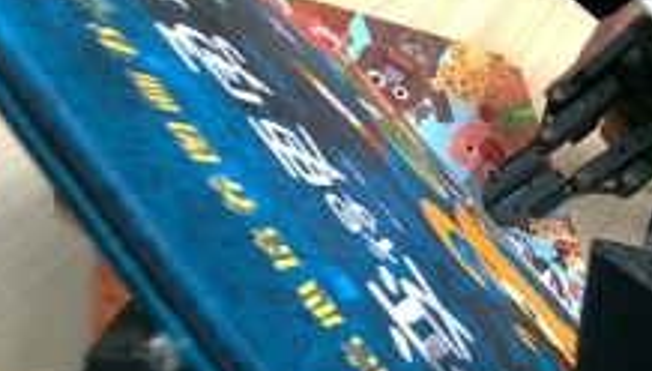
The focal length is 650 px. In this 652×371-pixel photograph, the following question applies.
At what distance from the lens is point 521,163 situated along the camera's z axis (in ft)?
1.08

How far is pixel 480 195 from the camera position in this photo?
13.78 inches

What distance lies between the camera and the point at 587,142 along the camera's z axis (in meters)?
0.48

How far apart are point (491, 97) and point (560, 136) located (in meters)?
0.08

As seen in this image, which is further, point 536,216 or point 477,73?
point 477,73

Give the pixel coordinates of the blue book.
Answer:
(348, 273)

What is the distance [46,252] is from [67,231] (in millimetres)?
13

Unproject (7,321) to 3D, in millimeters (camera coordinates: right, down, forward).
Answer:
(-125, 54, 254)

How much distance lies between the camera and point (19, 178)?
28.9cm

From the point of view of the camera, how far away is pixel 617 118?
13.51 inches

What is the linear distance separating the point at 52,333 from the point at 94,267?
0.03m

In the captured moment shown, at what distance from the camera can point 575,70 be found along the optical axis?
0.34m

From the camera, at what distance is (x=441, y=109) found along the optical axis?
1.245ft

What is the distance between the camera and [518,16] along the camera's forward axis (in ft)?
1.76

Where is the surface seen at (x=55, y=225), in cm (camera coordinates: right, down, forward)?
(-11.7, 1.8, 28.3)

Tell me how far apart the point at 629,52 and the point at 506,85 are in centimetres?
10.1
